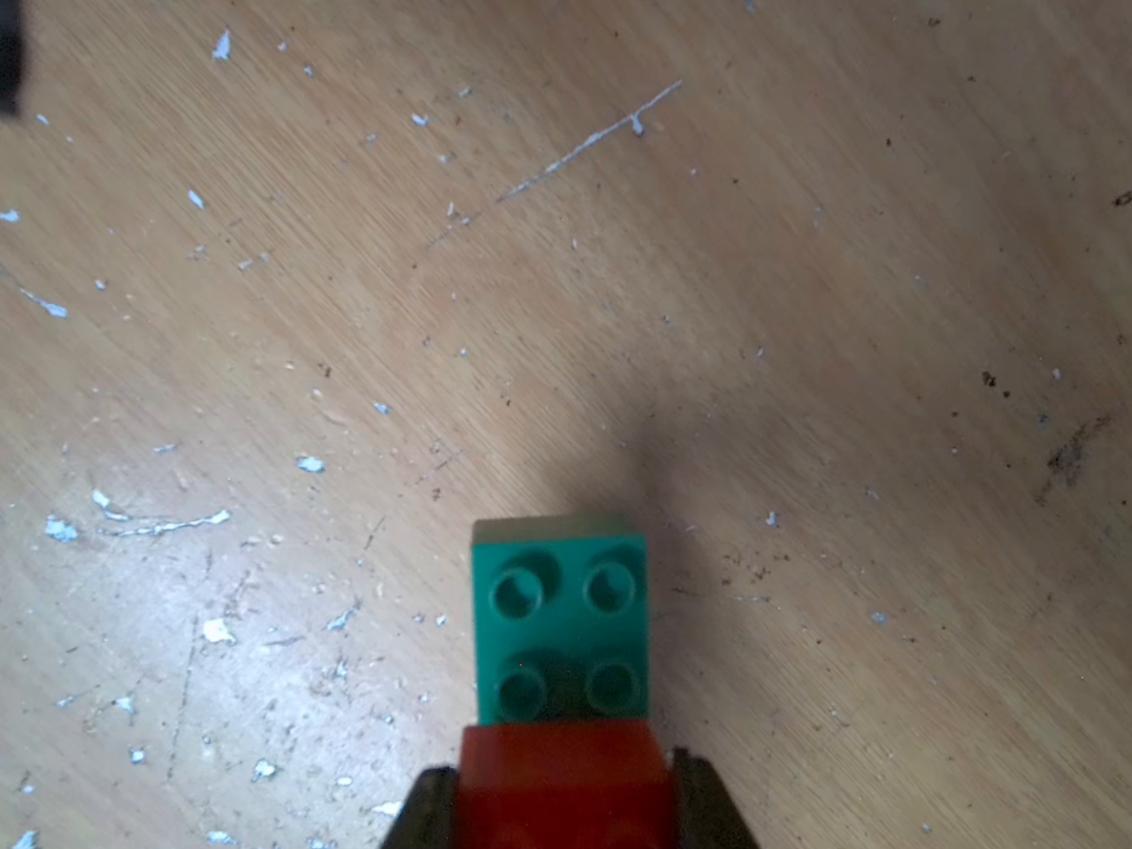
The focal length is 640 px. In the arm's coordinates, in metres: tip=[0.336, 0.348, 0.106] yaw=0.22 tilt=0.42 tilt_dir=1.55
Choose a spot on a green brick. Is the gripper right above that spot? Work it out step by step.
Green brick: pixel (556, 620)
Spot straight below the gripper: (542, 803)
Offset right in the picture ≈ 0.004 m
Offset up in the picture ≈ 0.021 m
Picture right, in the arm's axes = (cos(yaw), sin(yaw)) = (cos(0.22), sin(0.22)) = (0.976, 0.218)
Picture up, in the arm's axes = (-sin(yaw), cos(yaw)) = (-0.218, 0.976)
Move = offset right * picture right + offset up * picture up = 0.004 * (0.976, 0.218) + 0.021 * (-0.218, 0.976) = (-0.001, 0.021) m
Goal = tip + move = (0.336, 0.348) + (-0.001, 0.021) = (0.335, 0.369) m
Length of the move = sqrt((-0.001)^2 + 0.021^2) = 0.021 m
Lined up (within 0.02 m)? 0.021 >= 0.02, so no
